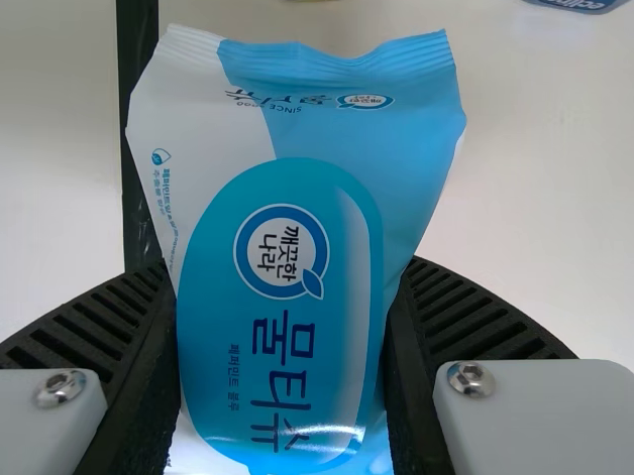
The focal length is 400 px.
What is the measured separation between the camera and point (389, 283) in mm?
88

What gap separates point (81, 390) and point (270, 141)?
0.185 ft

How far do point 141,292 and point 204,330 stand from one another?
2.0 cm

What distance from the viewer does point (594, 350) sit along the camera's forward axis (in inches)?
8.40

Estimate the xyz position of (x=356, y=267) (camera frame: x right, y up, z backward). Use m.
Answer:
(0.008, -0.006, -0.084)

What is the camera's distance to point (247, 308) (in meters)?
0.084

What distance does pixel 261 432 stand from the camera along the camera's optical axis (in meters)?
0.088

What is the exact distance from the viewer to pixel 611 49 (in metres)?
0.190

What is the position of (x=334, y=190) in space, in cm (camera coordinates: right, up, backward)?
(0.4, 1.0, -8.2)

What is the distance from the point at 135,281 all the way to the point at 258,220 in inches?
1.50

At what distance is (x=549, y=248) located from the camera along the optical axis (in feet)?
0.668

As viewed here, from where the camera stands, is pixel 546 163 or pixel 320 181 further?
pixel 546 163

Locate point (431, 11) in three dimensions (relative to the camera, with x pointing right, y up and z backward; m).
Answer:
(0.054, 0.106, -0.183)

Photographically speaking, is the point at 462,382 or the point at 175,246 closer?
the point at 462,382

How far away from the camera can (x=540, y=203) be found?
0.656ft

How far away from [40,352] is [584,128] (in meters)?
0.234

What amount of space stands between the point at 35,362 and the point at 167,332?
23 millimetres

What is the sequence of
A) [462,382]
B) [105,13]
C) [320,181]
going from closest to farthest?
[462,382]
[320,181]
[105,13]

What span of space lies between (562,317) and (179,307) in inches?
8.08

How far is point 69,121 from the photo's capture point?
183 millimetres

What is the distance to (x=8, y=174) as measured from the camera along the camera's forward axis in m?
0.185

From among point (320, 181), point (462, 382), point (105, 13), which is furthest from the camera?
point (105, 13)
